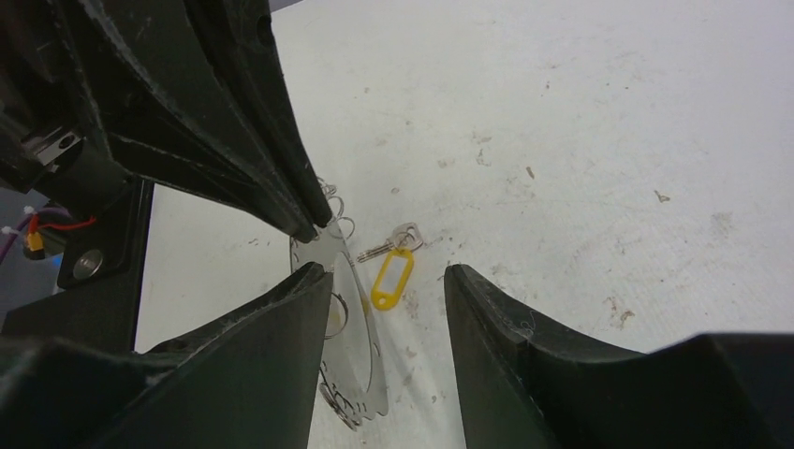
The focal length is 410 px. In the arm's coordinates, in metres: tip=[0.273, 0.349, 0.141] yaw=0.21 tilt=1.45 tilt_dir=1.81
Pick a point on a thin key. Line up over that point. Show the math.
Thin key: pixel (406, 238)
Where the gripper would land: (437, 365)
Gap right in the image ≈ -0.019 m
Gap up in the image ≈ 0.097 m
Image right, in the arm's axes = (cos(yaw), sin(yaw)) = (cos(0.21), sin(0.21)) = (0.978, 0.208)
Image up, in the arm's axes = (-sin(yaw), cos(yaw)) = (-0.208, 0.978)
Move = gap right × image right + gap up × image up = -0.019 × (0.978, 0.208) + 0.097 × (-0.208, 0.978) = (-0.039, 0.091) m
New position = tip + move = (0.273, 0.349) + (-0.039, 0.091) = (0.234, 0.440) m
Length of the move = √((-0.039)² + 0.091²) = 0.099 m
Lined up already (within 0.02 m)? 0.099 ≥ 0.02, so no
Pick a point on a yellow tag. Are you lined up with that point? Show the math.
Yellow tag: pixel (398, 266)
Where the gripper would land: (437, 365)
Gap right in the image ≈ -0.025 m
Gap up in the image ≈ 0.073 m
Image right, in the arm's axes = (cos(yaw), sin(yaw)) = (cos(0.21), sin(0.21)) = (0.978, 0.208)
Image up, in the arm's axes = (-sin(yaw), cos(yaw)) = (-0.208, 0.978)
Move = gap right × image right + gap up × image up = -0.025 × (0.978, 0.208) + 0.073 × (-0.208, 0.978) = (-0.040, 0.066) m
New position = tip + move = (0.273, 0.349) + (-0.040, 0.066) = (0.233, 0.415) m
Length of the move = √((-0.040)² + 0.066²) = 0.077 m
Lined up (within 0.02 m)? 0.077 ≥ 0.02, so no
